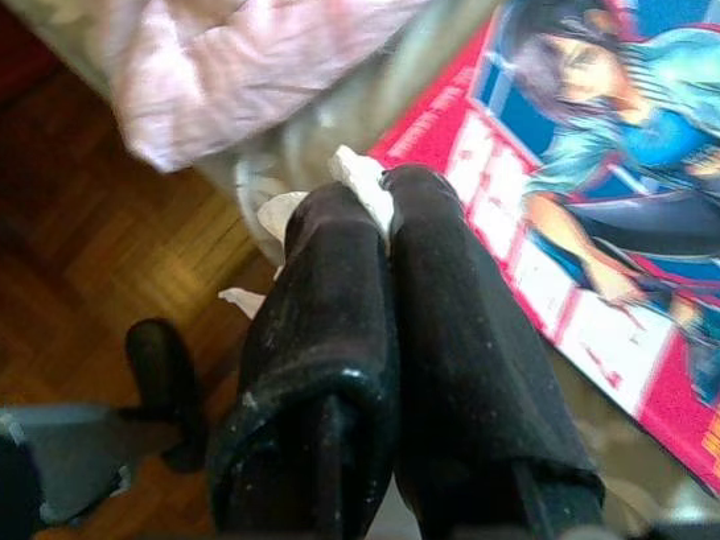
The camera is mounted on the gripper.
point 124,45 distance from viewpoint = 8.3 in
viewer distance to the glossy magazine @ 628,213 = 8.3 in
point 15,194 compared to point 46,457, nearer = point 46,457
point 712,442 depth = 8.6 in
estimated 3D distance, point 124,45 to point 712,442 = 11.4 in
